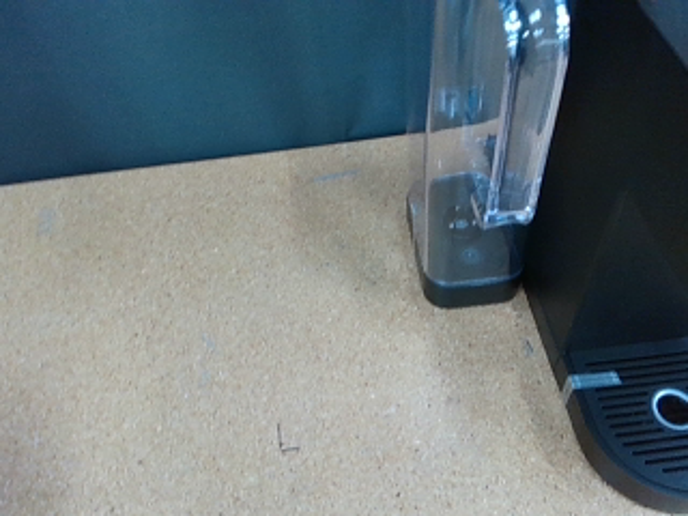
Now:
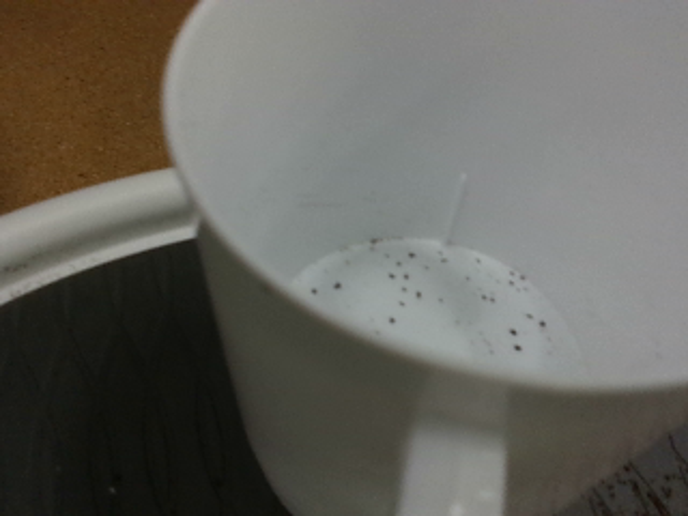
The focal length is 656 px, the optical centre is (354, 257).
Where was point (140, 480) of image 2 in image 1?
out of view
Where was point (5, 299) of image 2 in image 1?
out of view
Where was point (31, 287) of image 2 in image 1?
out of view
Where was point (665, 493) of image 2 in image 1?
out of view
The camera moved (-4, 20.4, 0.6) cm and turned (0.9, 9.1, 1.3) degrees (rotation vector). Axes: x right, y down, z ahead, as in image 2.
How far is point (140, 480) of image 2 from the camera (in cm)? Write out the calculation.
Match in image 1: out of view, so can't triangulate
Depth by eye ≈ 12.1 cm
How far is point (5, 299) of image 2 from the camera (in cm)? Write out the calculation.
Match in image 1: out of view, so can't triangulate
Depth by eye ≈ 14.0 cm
